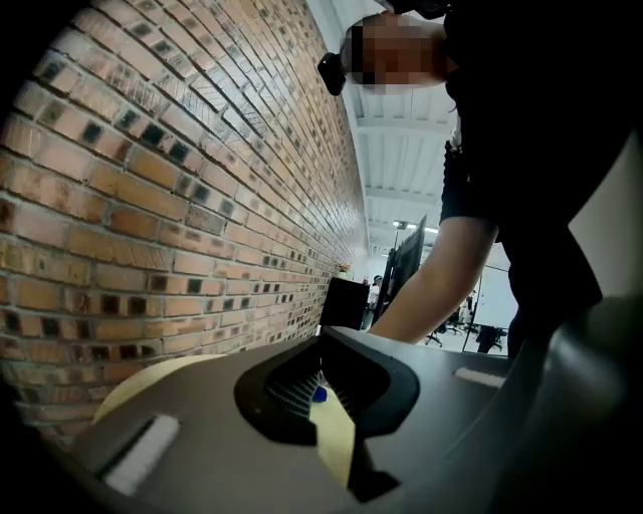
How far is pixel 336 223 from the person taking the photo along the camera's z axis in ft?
4.730

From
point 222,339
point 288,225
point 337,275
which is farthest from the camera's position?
point 337,275

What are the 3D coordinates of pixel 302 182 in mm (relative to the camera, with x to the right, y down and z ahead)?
(-100, -389, 758)

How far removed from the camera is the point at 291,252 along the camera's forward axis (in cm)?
81.4

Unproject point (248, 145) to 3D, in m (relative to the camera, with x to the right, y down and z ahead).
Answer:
(-0.239, -0.361, 0.404)

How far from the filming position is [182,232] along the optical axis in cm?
29.6

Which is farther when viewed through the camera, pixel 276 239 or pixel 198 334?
pixel 276 239

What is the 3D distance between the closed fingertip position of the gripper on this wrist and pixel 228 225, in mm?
456

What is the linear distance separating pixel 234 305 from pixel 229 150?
51.9 centimetres

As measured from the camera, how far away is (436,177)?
6.731ft

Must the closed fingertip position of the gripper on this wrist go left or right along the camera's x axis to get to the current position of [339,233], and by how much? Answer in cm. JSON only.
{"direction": "right", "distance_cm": 17.9}

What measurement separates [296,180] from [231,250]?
470 mm

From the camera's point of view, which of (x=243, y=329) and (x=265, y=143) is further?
(x=243, y=329)

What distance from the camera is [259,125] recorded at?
410 millimetres

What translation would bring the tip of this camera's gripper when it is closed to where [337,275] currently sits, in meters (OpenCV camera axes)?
(0.184, 0.206, 1.773)

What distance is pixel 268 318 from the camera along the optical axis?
2.344 ft

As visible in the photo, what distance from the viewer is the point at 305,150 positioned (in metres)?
0.709

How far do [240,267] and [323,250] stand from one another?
81.2 cm

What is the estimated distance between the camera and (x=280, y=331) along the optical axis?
0.852 metres

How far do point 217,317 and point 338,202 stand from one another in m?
1.289

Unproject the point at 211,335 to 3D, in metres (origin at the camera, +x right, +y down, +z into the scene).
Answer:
(-0.370, 0.272, 0.408)

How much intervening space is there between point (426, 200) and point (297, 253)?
10.218 ft

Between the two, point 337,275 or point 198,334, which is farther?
point 337,275

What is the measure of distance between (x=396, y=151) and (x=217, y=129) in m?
2.352

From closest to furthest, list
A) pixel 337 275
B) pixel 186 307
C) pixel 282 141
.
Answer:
pixel 186 307 < pixel 282 141 < pixel 337 275

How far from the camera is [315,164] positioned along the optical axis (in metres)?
0.844

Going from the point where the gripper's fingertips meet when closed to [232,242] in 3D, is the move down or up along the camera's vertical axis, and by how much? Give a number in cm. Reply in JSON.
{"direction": "up", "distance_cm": 9.5}
